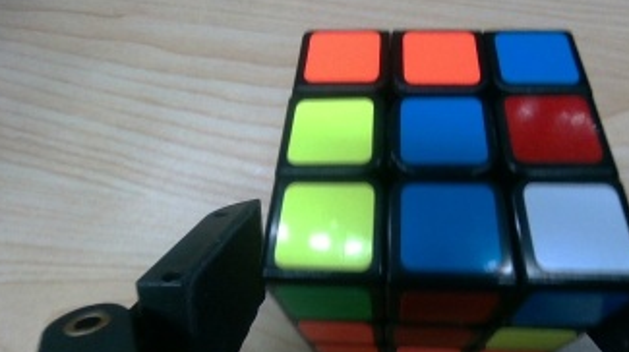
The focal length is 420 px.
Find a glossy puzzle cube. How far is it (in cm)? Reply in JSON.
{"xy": [453, 252], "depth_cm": 5.7}
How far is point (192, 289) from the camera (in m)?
0.062
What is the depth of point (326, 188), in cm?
6.2
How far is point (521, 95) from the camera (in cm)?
6.8
